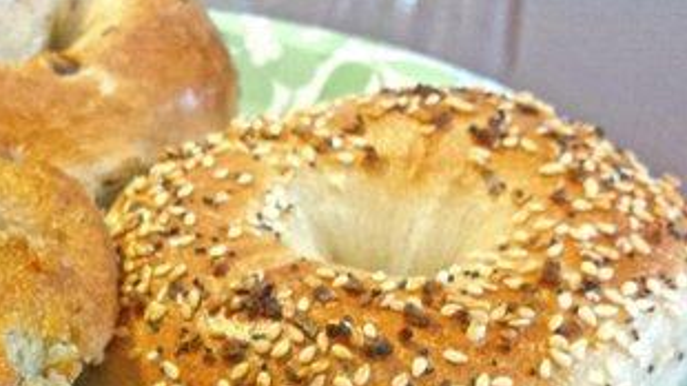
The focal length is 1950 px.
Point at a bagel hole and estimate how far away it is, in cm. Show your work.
Location: (388, 225)
Edge pixels: (260, 216), (508, 231)
Span in the image = √((508 - 260)² + (231 - 216)²) = 248 px
Real span ≈ 4.4 cm
Distance = focal length × real span / span in the image = 1950 × 4.4 / 248 = 34.6 cm
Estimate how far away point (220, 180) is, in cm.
34.1
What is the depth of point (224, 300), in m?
0.315
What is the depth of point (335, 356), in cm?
30.3
